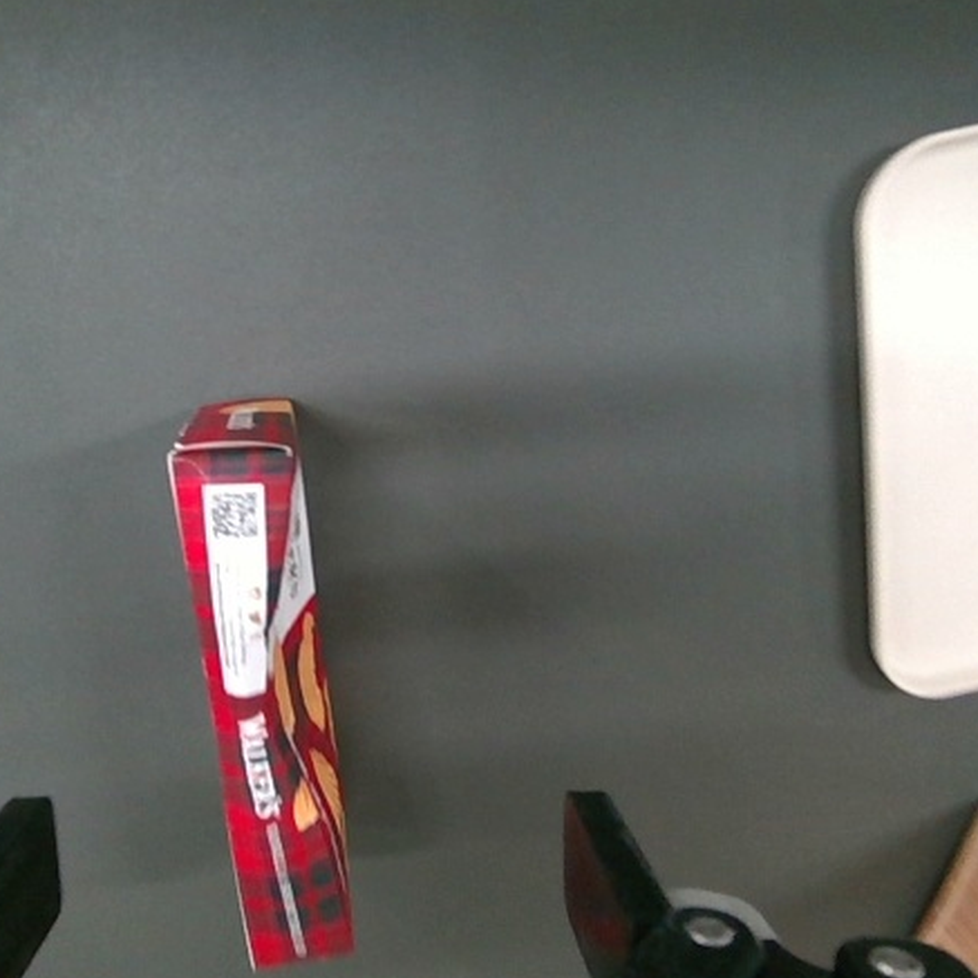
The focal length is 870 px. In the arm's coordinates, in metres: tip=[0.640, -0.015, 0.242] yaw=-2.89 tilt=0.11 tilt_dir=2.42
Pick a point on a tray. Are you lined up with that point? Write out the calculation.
Tray: pixel (967, 399)
Going straight down, the gripper lands at: (304, 504)
Gap right in the picture ~ 0.305 m
Gap up in the picture ~ 0.041 m
Picture right, in the arm's axes = (cos(yaw), sin(yaw)) = (cos(-2.89), sin(-2.89)) = (-0.969, -0.249)
Picture up, in the arm's axes = (-sin(yaw), cos(yaw)) = (0.249, -0.969)
Move = gap right * picture right + gap up * picture up = 0.305 * (-0.969, -0.249) + 0.041 * (0.249, -0.969) = (-0.285, -0.116) m
Goal = tip + move = (0.640, -0.015) + (-0.285, -0.116) = (0.355, -0.131) m
Length of the move = sqrt((-0.285)**2 + (-0.116)**2) = 0.308 m
Lined up (within 0.02 m)? 0.308 >= 0.02, so no
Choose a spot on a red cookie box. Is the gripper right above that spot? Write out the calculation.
Red cookie box: pixel (267, 688)
Going straight down, the gripper lands at: (304, 504)
Gap right in the picture ~ -0.014 m
Gap up in the picture ~ -0.039 m
Picture right, in the arm's axes = (cos(yaw), sin(yaw)) = (cos(-2.89), sin(-2.89)) = (-0.969, -0.249)
Picture up, in the arm's axes = (-sin(yaw), cos(yaw)) = (0.249, -0.969)
Move = gap right * picture right + gap up * picture up = -0.014 * (-0.969, -0.249) + (-0.039) * (0.249, -0.969) = (0.004, 0.041) m
Goal = tip + move = (0.640, -0.015) + (0.004, 0.041) = (0.644, 0.026) m
Length of the move = sqrt(0.004**2 + 0.041**2) = 0.041 m
Lined up (within 0.02 m)? 0.041 >= 0.02, so no
